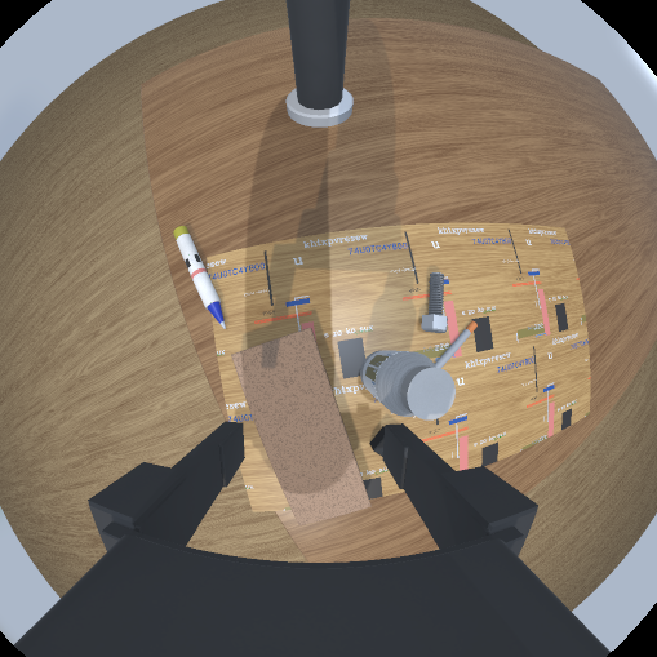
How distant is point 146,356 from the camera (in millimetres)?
1010

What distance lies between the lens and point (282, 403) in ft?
0.74

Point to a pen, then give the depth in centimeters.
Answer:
(456,345), 25.8 centimeters

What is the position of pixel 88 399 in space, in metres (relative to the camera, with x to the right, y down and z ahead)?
(-1.278, 0.366, 0.982)

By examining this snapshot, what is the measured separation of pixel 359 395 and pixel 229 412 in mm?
136

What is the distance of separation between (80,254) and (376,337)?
5.645ft

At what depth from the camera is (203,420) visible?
1.00m

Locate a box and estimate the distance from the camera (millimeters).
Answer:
(301, 426), 226 millimeters

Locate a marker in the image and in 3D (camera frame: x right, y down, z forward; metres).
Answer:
(199, 274), at (-0.131, -0.057, 0.248)

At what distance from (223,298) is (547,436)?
452 mm

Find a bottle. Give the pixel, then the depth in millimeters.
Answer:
[417, 387], 137 millimeters

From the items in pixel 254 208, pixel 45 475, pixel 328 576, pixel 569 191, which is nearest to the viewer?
pixel 328 576

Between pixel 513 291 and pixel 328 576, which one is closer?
pixel 328 576

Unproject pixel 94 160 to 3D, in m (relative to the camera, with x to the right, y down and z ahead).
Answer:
(-1.587, -1.197, 1.079)

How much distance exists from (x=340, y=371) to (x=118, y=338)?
1268 millimetres

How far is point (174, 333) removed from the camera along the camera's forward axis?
1021mm

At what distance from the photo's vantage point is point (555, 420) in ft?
0.87

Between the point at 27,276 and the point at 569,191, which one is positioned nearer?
the point at 569,191

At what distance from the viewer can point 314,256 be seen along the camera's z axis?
0.882 feet

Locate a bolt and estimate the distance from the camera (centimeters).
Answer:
[435,306], 25.1 centimeters

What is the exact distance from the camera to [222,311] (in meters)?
0.26

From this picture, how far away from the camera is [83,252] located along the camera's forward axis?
103.5 cm
